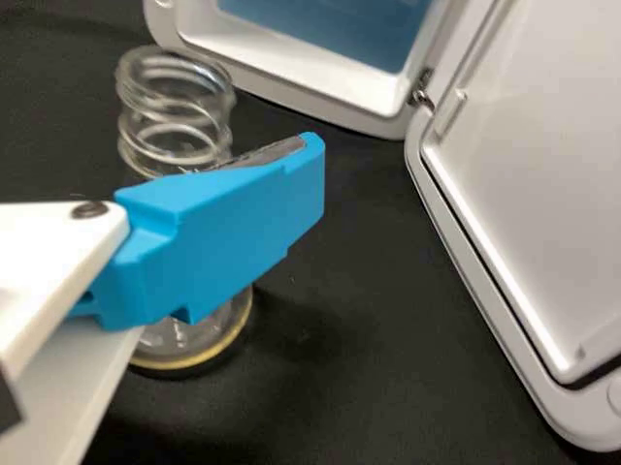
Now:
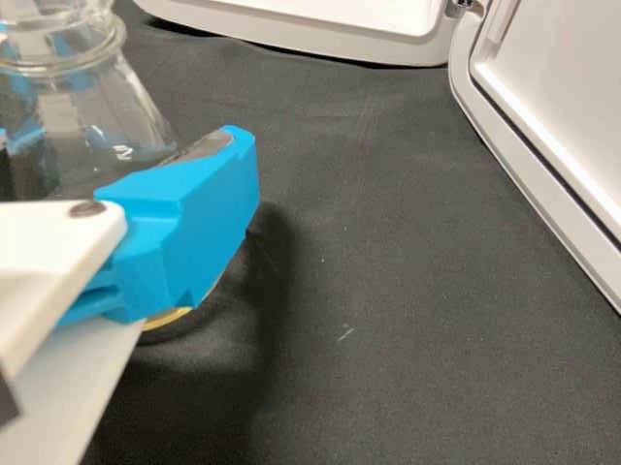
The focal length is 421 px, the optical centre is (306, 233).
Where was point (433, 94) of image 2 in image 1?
[392, 163]
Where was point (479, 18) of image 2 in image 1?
[430, 114]
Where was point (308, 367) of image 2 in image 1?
[277, 358]
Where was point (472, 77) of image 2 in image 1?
[421, 156]
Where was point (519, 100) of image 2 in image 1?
[452, 181]
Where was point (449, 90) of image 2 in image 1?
[404, 162]
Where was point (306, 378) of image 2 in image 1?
[274, 365]
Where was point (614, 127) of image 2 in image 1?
[510, 214]
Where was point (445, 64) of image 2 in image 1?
[402, 141]
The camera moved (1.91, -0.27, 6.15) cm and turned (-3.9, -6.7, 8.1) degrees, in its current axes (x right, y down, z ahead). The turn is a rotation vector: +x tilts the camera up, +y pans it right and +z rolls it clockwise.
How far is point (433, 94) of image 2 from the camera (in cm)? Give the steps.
Match in image 1: (392, 163)
Lens distortion: small
Corrected for the turn = (392, 163) rotated by (3.9, 6.7, -8.1) degrees = (433, 115)
Parallax in y = 115 - 94 = 21 px
Pixels from centre = 115 - 233 = -118 px
Depth = (focal length * move down - pixels from centre * move ahead) / parallax = (421 * (-0.27) - (-118) * 6.15) / 21 = (-113.67 - (-725.7)) / 21 = 612.03 / 21 = 29.1 cm
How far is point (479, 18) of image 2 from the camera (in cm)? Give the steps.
Match in image 1: (430, 114)
Lens distortion: small
Corrected for the turn = (430, 114) rotated by (3.9, 6.7, -8.1) degrees = (468, 56)
Parallax in y = 56 - 18 = 38 px
Pixels from centre = 56 - 233 = -177 px
Depth = (focal length * move down - pixels from centre * move ahead) / parallax = (421 * (-0.27) - (-177) * 6.15) / 38 = (-113.67 - (-1088.55)) / 38 = 974.88 / 38 = 25.7 cm
